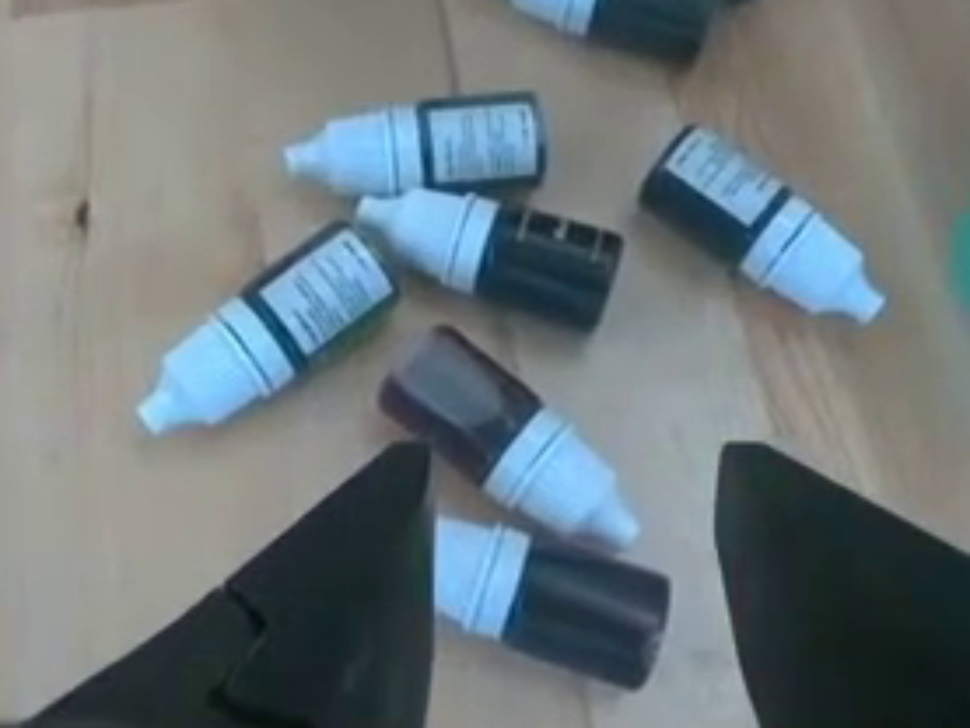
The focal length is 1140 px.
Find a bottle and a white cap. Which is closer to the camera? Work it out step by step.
Bottle: pixel (712, 194), depth ~ 20.8 cm
White cap: pixel (477, 547), depth ~ 18.1 cm
Comparison: 18.1 < 20.8
Closer: white cap
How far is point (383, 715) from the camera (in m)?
0.077
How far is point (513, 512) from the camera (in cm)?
19.7
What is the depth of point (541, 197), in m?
0.225
